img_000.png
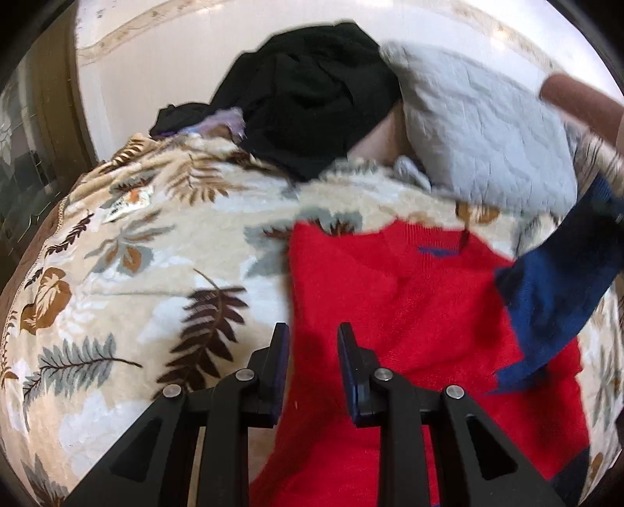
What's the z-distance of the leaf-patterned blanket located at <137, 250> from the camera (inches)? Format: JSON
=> {"estimate_in": 10.0}
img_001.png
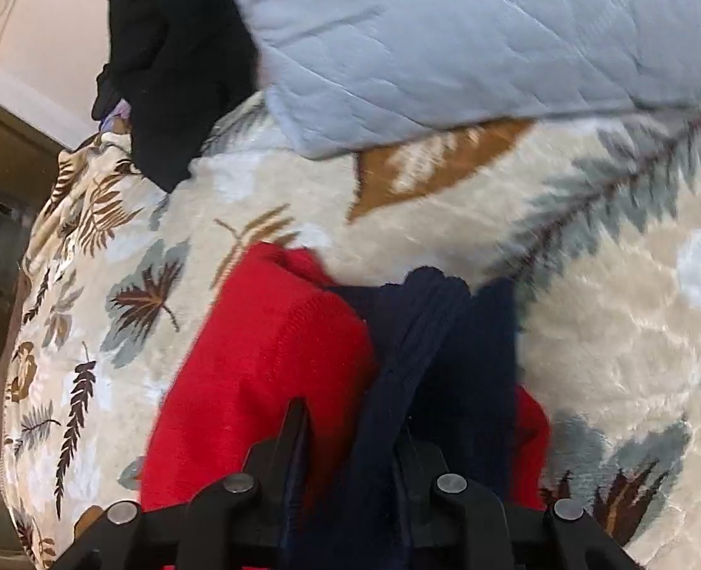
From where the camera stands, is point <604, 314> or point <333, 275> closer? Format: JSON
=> {"estimate": "point <604, 314>"}
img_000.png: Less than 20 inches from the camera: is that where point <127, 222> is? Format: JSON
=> {"estimate": true}
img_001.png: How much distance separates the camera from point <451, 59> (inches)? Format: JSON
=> {"estimate_in": 7.0}
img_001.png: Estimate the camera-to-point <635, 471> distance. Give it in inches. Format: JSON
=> {"estimate_in": 4.9}
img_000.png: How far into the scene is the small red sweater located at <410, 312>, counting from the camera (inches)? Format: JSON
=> {"estimate_in": 7.6}
